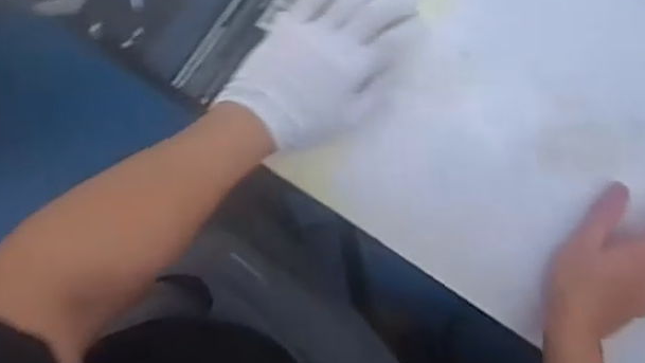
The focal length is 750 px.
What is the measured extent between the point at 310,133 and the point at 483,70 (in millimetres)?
158

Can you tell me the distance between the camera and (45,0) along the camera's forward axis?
55.8 cm

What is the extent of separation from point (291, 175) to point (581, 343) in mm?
257

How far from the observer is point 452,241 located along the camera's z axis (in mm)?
647

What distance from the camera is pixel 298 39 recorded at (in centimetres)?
56.5

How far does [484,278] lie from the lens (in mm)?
656

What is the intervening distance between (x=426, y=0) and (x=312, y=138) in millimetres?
142

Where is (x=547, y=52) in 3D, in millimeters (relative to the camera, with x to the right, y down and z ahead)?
(187, -108, 615)

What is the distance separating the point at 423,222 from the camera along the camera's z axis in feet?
2.10

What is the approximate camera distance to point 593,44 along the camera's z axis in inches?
24.17

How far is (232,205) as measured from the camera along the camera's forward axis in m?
0.71

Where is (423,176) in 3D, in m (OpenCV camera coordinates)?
(0.085, -0.005, 0.634)

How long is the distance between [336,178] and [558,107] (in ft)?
0.65

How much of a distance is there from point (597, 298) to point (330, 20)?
31.3cm

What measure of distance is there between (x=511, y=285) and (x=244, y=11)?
1.068 ft

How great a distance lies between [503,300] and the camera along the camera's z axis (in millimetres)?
662

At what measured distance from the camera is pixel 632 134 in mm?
632

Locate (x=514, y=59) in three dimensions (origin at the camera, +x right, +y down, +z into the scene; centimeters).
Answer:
(16.0, -10.1, 61.5)
